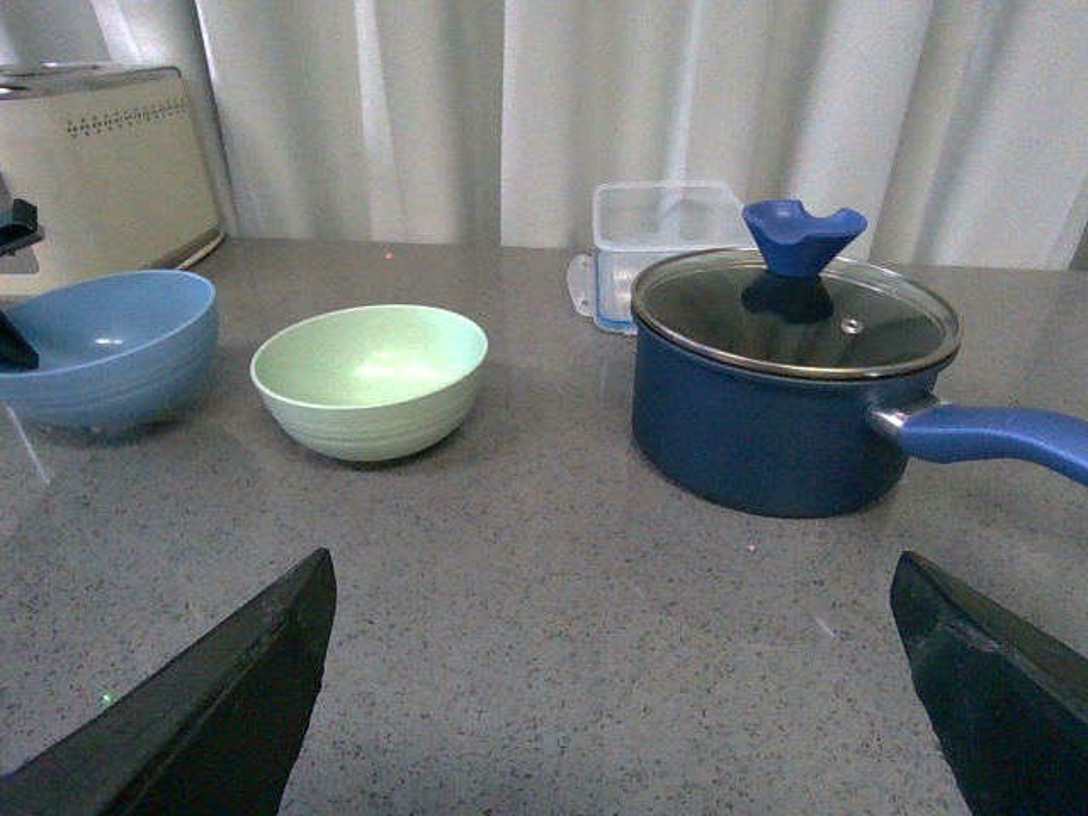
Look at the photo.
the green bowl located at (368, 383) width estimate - 0.113 metres
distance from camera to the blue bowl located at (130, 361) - 0.351 metres
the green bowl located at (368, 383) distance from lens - 0.441 metres
